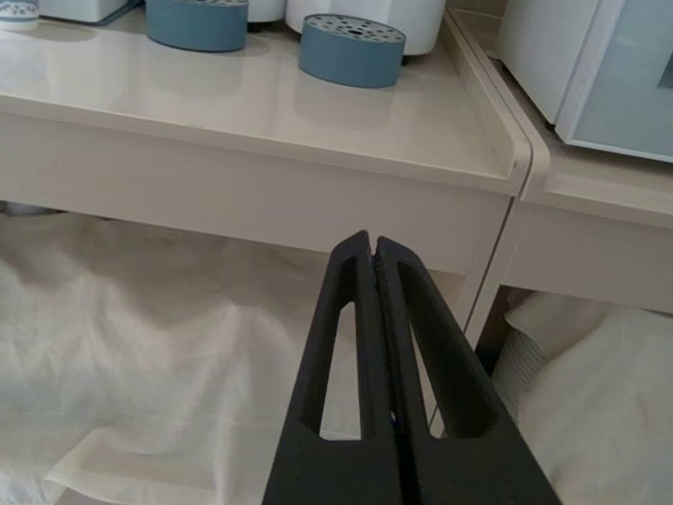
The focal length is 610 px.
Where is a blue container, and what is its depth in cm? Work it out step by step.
Location: (196, 15)
Endpoints: (146, 14), (246, 23)
Apparent size = sqrt((246 - 146)^2 + (23 - 14)^2) = 100 px
True size: about 11.3 cm
Depth = focal length * true size / apparent size = 610 * 11.3 / 100 = 68.9 cm
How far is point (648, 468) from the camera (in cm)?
80.4
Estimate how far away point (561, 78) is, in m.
0.609
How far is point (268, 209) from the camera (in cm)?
54.9
